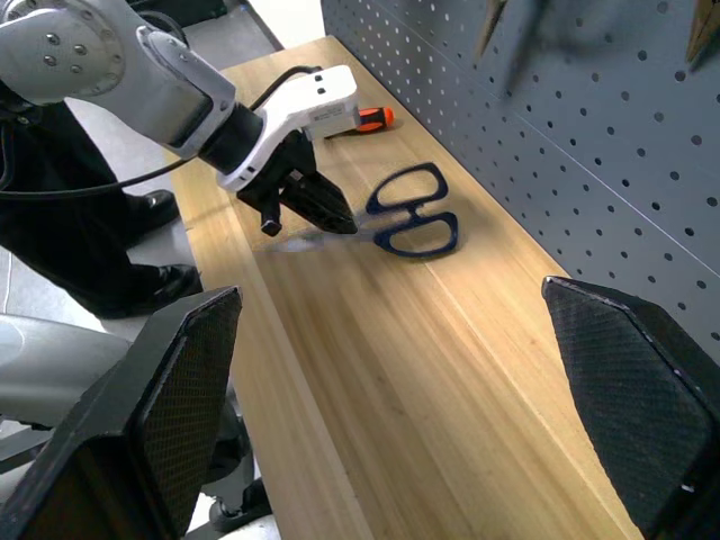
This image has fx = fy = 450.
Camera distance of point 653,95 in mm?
The range from the camera to point 653,95 is 242 mm.

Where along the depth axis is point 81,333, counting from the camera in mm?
From where the picture was taken, point 81,333 is about 409 mm away.

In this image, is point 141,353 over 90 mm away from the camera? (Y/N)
N

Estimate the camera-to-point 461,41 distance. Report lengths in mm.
Seen from the camera, point 461,41 lies at a depth of 385 mm.

